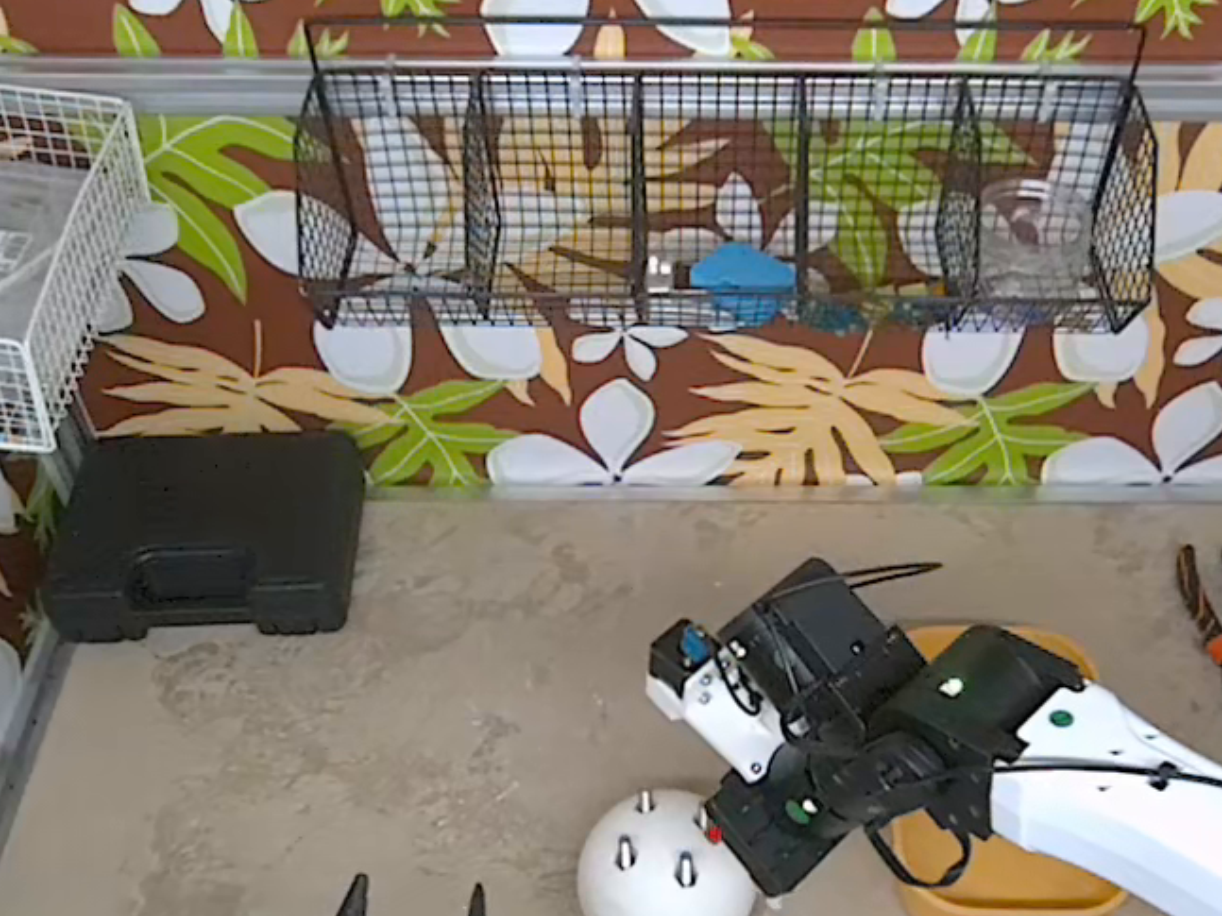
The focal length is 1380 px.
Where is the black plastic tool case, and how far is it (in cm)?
(221, 531), 120.6 cm
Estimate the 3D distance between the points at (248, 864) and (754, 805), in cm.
45.1
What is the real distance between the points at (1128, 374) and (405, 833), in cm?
70.6
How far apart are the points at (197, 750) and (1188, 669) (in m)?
0.79
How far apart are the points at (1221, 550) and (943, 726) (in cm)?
70.3
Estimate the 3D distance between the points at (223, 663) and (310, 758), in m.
0.12
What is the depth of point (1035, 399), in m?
1.20
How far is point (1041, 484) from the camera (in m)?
1.27
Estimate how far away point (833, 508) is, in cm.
122.6
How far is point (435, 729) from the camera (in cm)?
107.7
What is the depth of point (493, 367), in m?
1.17
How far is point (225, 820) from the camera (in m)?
1.02
